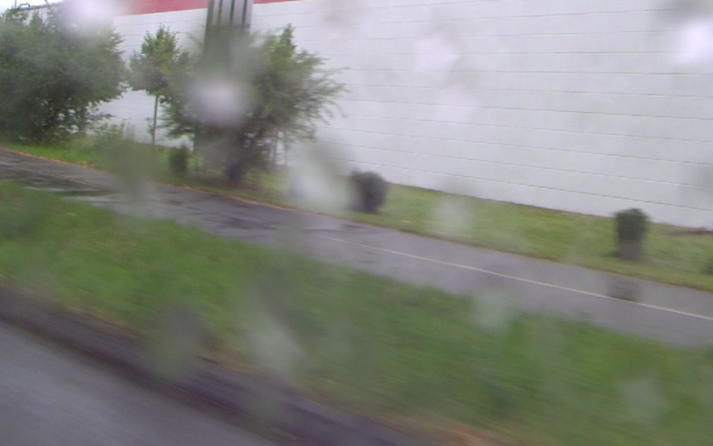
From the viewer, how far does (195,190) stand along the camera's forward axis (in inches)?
665

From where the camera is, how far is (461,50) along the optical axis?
89.4 ft

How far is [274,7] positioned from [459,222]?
911 inches

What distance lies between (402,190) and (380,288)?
61.6 feet

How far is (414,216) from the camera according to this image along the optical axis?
1611 centimetres

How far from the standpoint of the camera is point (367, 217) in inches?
588

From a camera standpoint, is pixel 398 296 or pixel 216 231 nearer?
pixel 398 296

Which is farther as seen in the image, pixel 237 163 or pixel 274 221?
pixel 237 163

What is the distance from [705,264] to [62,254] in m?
10.3

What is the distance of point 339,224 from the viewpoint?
540 inches

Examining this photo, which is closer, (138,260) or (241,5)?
(138,260)

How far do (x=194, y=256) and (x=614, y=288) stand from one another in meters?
5.53

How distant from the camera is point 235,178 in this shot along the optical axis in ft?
59.6

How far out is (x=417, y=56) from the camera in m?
28.9

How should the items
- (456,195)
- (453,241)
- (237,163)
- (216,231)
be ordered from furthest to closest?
(456,195) → (237,163) → (453,241) → (216,231)

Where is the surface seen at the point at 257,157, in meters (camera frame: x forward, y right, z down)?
(18.19, -2.40, -1.56)

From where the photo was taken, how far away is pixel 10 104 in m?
24.8

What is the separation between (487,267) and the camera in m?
10.5

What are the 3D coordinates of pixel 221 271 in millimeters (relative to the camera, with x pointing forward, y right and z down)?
(7760, -1368, 470)

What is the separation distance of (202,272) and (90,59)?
17.4 meters

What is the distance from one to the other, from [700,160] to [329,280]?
1650cm

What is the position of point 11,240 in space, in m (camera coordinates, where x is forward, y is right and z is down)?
(7.99, -3.57, 0.16)

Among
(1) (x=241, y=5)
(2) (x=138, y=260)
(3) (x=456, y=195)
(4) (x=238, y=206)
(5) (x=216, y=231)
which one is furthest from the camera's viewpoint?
(1) (x=241, y=5)
